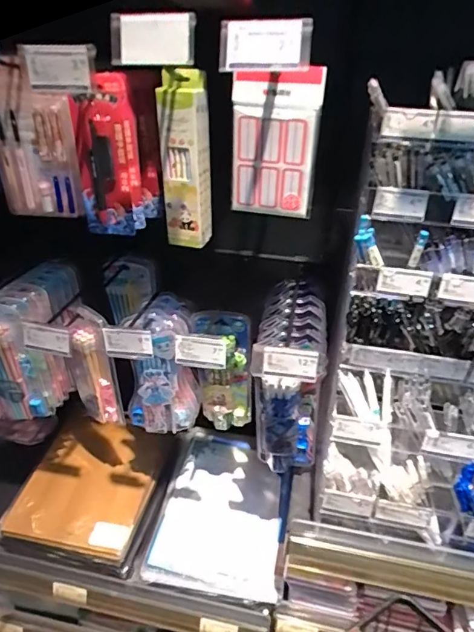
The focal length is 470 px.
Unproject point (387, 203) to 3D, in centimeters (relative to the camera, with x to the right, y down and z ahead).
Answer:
(20.5, -15.2, 64.1)

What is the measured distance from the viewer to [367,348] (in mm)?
634

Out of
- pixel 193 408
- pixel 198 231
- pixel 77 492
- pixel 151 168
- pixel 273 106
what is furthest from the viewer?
pixel 77 492

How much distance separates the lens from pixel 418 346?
2.058 ft

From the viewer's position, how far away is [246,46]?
0.450m

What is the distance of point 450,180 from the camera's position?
62.5 cm

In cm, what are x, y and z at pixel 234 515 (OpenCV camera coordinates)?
(-0.4, 38.6, 91.6)

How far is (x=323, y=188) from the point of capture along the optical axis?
876 millimetres

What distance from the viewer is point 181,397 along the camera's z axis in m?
0.797

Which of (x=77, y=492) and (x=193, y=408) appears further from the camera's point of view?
(x=77, y=492)

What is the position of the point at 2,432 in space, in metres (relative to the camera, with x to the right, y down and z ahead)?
(-0.590, 0.295, 1.190)

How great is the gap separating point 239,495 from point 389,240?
575 mm

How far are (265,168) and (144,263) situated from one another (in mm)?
370

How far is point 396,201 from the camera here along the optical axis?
0.636 metres

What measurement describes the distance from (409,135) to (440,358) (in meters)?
0.309

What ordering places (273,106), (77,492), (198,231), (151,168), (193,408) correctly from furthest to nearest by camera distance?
(77,492), (193,408), (151,168), (198,231), (273,106)

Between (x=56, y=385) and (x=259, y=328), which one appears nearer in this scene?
(x=259, y=328)

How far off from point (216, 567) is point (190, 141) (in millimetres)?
703

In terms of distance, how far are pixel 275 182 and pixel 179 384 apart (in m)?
0.372

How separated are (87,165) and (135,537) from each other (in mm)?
660

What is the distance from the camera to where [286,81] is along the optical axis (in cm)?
53.7

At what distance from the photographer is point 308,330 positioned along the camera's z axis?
678 millimetres
